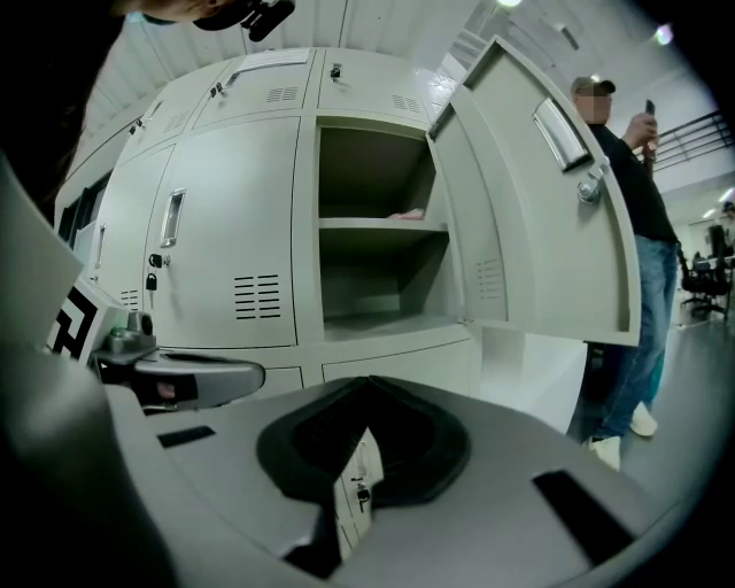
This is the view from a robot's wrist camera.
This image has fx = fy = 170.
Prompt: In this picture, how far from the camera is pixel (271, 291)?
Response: 22 centimetres

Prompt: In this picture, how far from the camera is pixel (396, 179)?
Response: 51 centimetres

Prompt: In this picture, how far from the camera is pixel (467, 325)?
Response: 29 centimetres

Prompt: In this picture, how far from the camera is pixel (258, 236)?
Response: 22 centimetres

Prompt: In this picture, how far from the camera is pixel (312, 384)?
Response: 23 centimetres

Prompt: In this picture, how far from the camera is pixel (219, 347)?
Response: 20 centimetres

